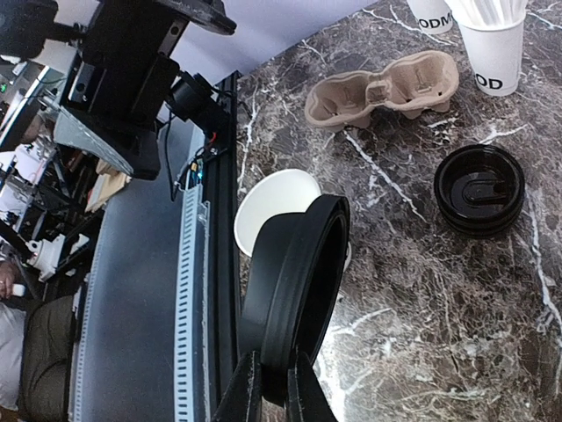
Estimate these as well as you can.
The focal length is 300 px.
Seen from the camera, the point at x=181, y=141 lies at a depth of 27.3 in.
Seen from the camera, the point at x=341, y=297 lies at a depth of 12.0 in.
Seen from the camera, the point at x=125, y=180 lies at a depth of 30.7 in.
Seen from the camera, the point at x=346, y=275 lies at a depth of 12.3 in.
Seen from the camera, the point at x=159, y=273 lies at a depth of 19.7 in.
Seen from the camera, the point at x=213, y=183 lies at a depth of 20.9 in.
